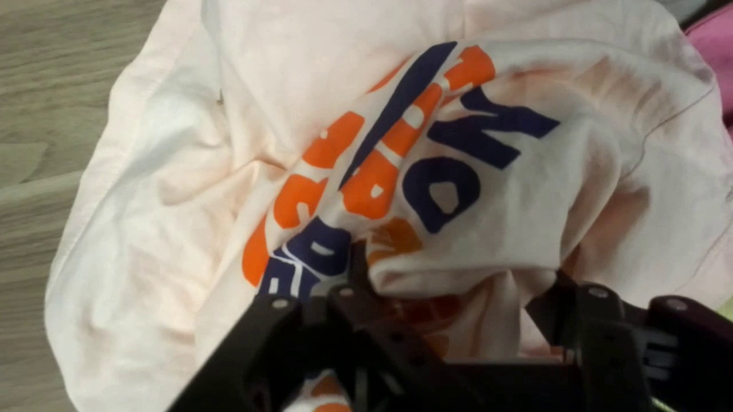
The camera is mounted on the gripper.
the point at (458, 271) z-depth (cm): 13.0
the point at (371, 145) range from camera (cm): 15.3
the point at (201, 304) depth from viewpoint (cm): 21.4
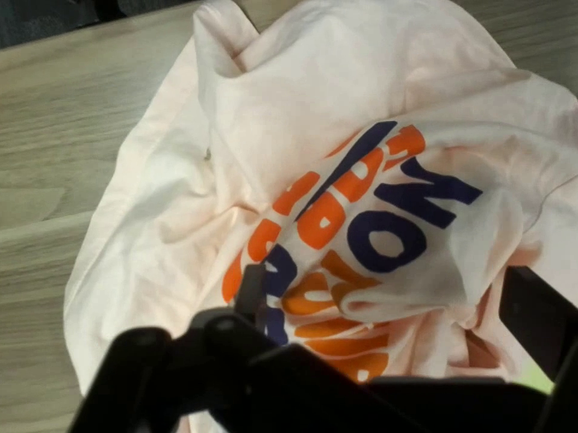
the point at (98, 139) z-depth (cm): 27.6
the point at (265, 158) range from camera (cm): 23.3
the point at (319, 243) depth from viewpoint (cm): 19.3
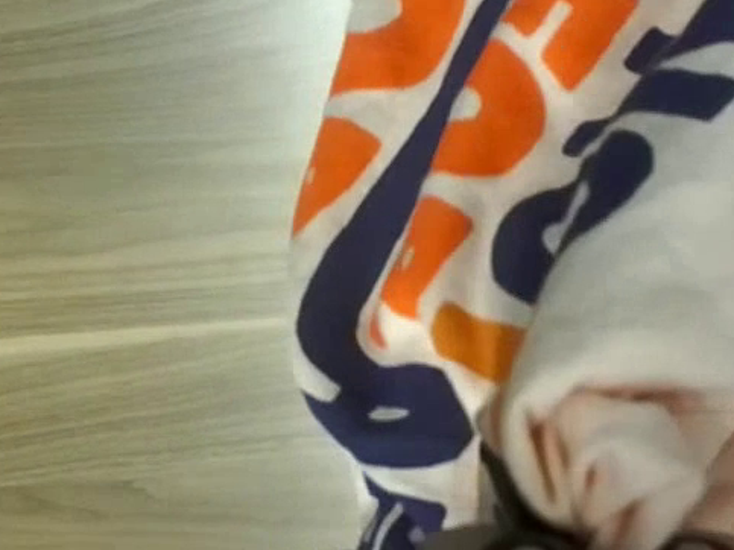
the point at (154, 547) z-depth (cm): 58.8
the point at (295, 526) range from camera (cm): 56.2
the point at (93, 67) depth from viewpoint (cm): 50.4
